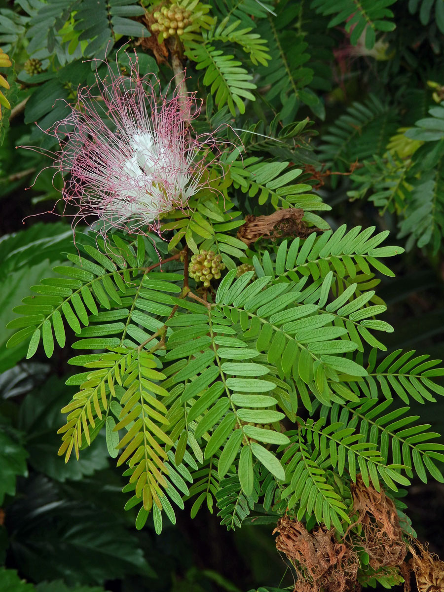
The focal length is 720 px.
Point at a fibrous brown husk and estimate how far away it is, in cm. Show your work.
Location: (378, 526)
Edge pixels: (359, 476), (392, 566)
Span in pixels = √((392 - 359)² + (566 - 476)²) = 96 px
Physical span ≈ 3.6 cm
Depth = focal length × physical span / span in pixels = 720 × 3.6 / 96 = 27.0 cm
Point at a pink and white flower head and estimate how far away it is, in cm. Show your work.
Location: (130, 153)
Edge pixels: (108, 227), (152, 77)
Span in pixels = √((152 - 108)² + (227 - 77)²) = 156 px
Physical span ≈ 6.8 cm
Depth = focal length × physical span / span in pixels = 720 × 6.8 / 156 = 31.4 cm
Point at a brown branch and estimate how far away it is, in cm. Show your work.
Location: (177, 67)
Edge pixels: (172, 39), (183, 100)
Span in pixels = √((183 - 172)² + (100 - 39)²) = 62 px
Physical span ≈ 2.9 cm
Depth = focal length × physical span / span in pixels = 720 × 2.9 / 62 = 33.7 cm
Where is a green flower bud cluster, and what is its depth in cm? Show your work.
Location: (206, 267)
Edge pixels: (190, 277), (220, 256)
Span in pixels = √((220 - 190)² + (277 - 256)²) = 37 px
Physical span ≈ 1.5 cm
Depth = focal length × physical span / span in pixels = 720 × 1.5 / 37 = 29.2 cm
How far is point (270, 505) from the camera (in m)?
0.284
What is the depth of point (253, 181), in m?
0.309
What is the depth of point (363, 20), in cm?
36.1
